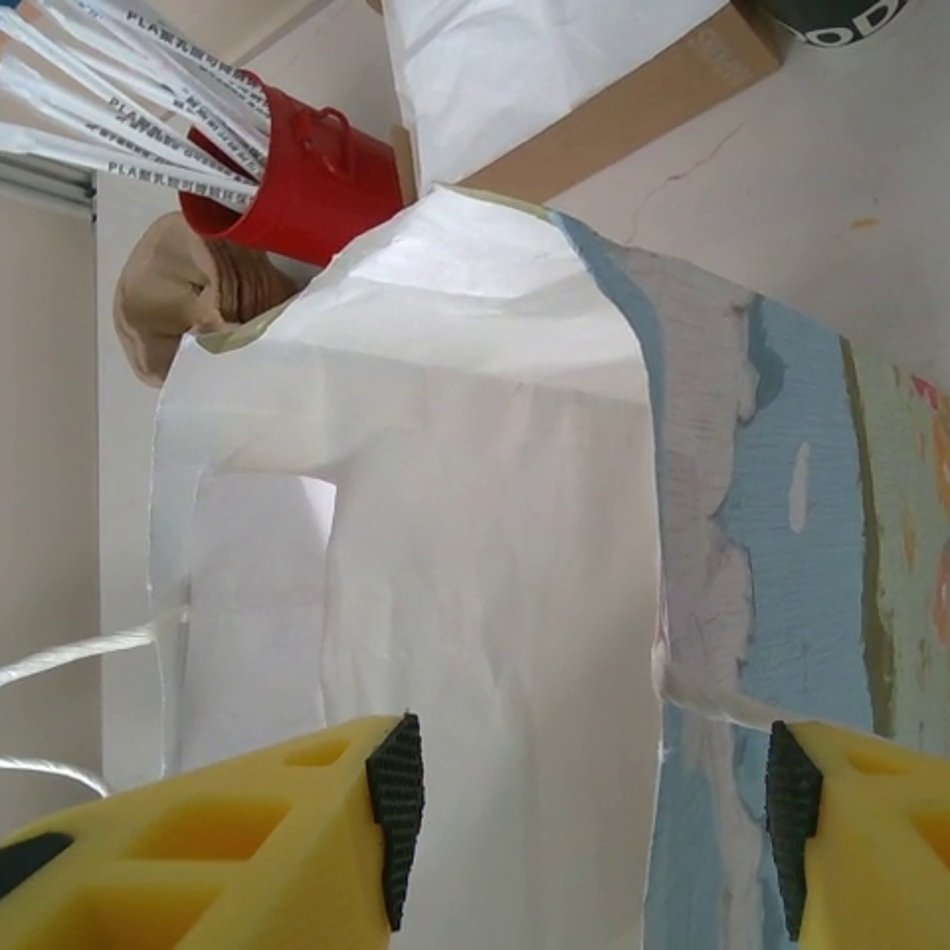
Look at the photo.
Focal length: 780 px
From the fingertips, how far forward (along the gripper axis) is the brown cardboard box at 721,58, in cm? 34 cm.
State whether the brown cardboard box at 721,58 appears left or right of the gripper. Right.
